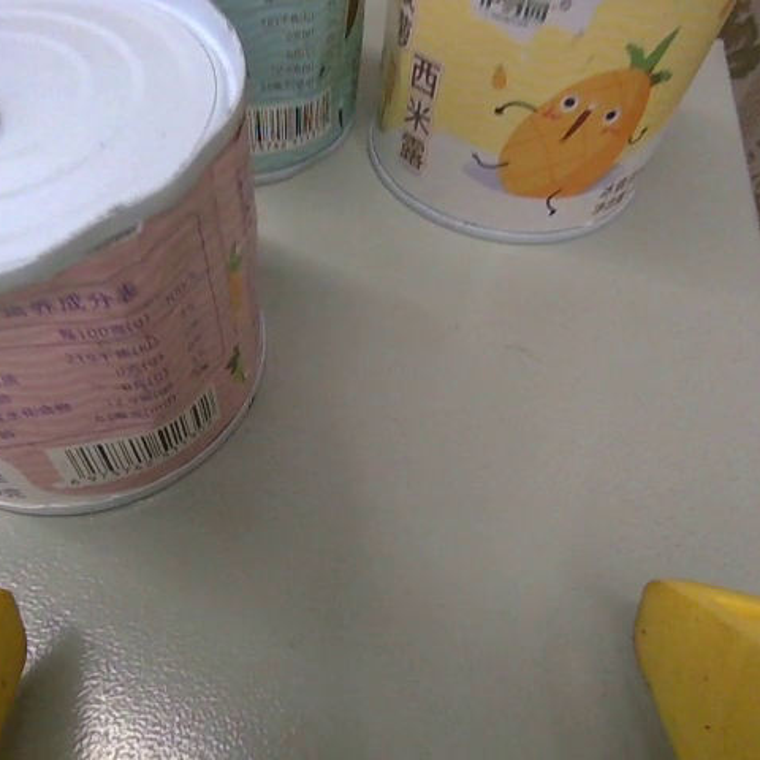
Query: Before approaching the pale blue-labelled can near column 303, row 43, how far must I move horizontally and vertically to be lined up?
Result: Go 0.005 m to the left and 0.082 m up.
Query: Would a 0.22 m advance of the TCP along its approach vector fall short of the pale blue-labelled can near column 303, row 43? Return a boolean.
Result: False
